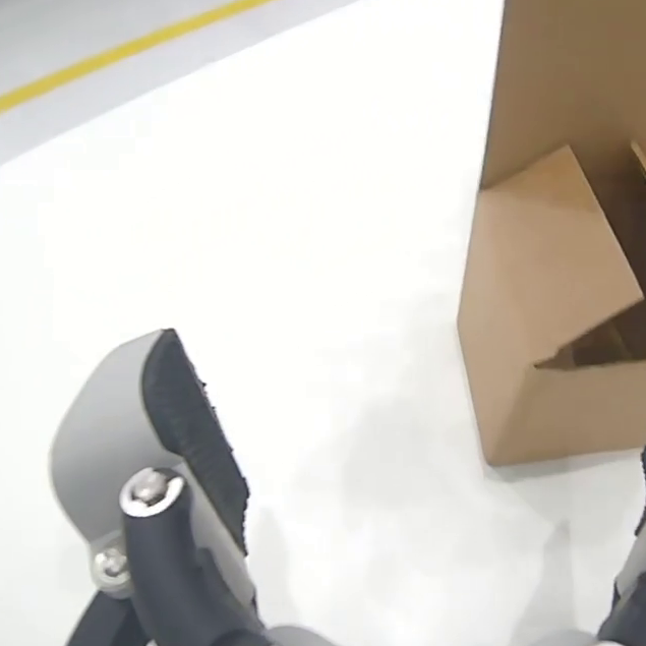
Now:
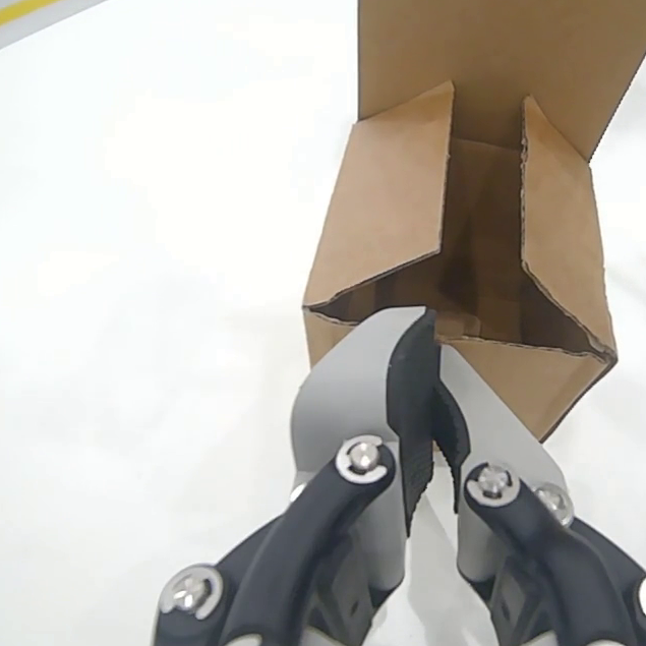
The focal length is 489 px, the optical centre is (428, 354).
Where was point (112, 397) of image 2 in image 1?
[278, 353]
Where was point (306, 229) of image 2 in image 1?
[439, 232]
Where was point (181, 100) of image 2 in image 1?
[338, 119]
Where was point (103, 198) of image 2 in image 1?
[275, 196]
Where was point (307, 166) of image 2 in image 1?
[441, 179]
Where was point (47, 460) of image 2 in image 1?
[227, 396]
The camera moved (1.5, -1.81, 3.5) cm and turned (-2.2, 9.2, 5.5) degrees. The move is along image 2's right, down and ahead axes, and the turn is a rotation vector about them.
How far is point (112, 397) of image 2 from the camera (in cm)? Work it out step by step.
Match in image 1: (278, 353)
Lens distortion: too large to triangulate
Depth by eye ≈ 19.3 cm
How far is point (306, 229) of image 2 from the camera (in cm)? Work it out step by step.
Match in image 1: (439, 232)
Lens distortion: small
With the camera's turn undone = (439, 232) rotated by (2.2, -9.2, -5.5) degrees = (347, 214)
Disparity in x = 347 - 306 = 41 px
Pixels from centre = 347 - 428 = -81 px
Depth = (focal length × move right - pixels from centre × move ahead) / disparity = (489 × 1.5 - (-81) × 3.5) / 41 = (733.5 - (-283.5)) / 41 = 1017 / 41 = 24.8 cm
